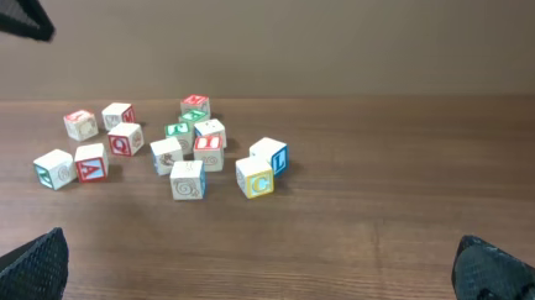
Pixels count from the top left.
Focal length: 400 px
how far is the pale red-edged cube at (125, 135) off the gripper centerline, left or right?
From here, 17 cm left.

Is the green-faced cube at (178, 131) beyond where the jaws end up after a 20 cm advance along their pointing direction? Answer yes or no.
yes

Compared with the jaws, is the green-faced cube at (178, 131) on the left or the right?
Pretty sure it's left.

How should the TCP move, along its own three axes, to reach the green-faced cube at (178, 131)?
It's 10 cm left, 16 cm down and 36 cm forward in the gripper's frame.

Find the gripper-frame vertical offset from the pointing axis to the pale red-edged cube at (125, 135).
Move 16 cm down.

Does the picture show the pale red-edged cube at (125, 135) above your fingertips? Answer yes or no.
Yes.

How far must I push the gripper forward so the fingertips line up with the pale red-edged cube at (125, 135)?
Approximately 36 cm.

